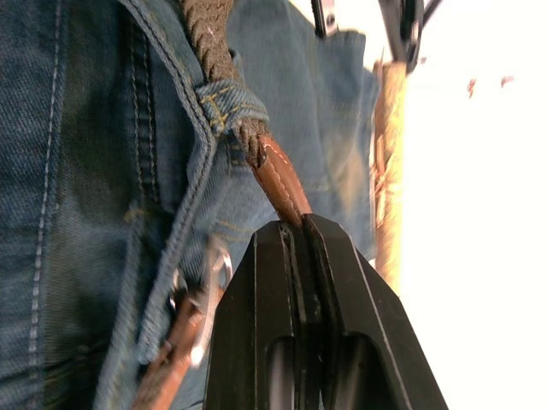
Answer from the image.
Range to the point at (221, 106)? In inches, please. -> 3.4
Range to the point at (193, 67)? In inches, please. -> 3.5
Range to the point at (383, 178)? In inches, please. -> 22.8
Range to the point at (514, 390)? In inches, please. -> 21.9
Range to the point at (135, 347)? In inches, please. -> 3.7
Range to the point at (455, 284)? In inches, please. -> 25.4
